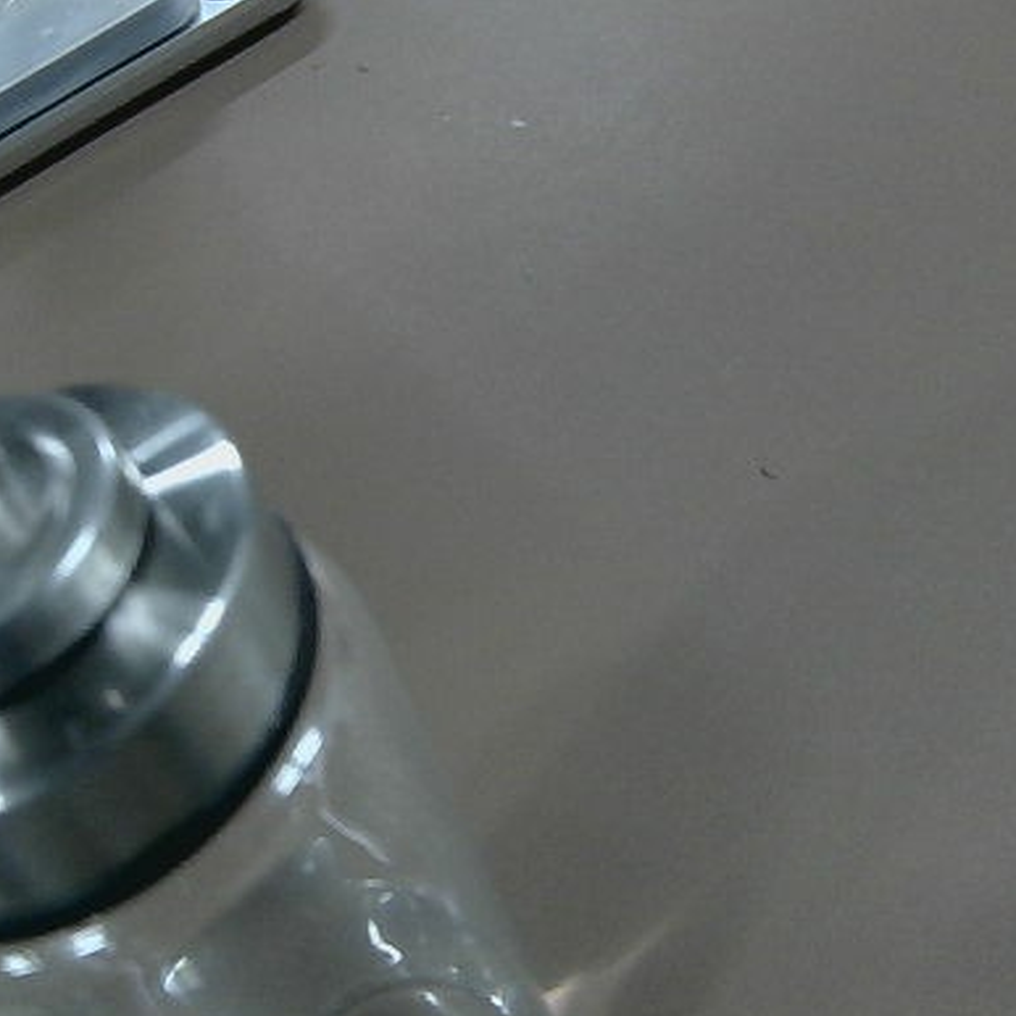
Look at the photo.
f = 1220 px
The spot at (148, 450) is 156 mm above the table.
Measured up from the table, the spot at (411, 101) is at 0 mm.
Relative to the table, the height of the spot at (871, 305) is 0 mm.
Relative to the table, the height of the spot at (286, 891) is 89 mm.
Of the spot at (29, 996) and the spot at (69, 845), the spot at (29, 996) is lower.
